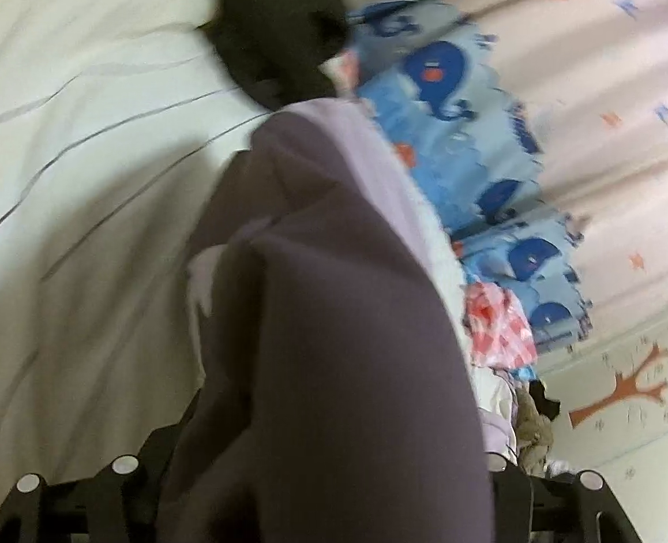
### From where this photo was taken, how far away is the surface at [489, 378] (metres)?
1.053

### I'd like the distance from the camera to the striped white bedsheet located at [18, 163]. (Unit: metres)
0.125

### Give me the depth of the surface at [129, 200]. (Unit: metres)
0.198

